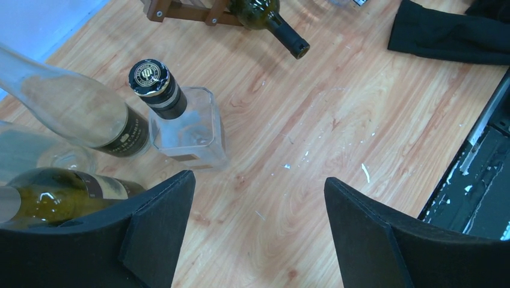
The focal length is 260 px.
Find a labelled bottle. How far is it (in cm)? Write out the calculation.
Pixel: (75, 105)
Opposite edges: (58, 133), (81, 75)
Span in the image = √((81 − 58)² + (133 − 75)²) = 62 px
True span ≈ 7.2 cm
Distance from the camera = focal length × true span ÷ span in the image = 260 × 7.2 ÷ 62 = 30.2 cm
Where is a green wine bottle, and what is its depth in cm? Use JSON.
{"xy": [255, 12], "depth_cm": 40.8}
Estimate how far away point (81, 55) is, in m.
0.49
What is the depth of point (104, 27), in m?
0.50
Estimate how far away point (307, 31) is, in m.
0.51
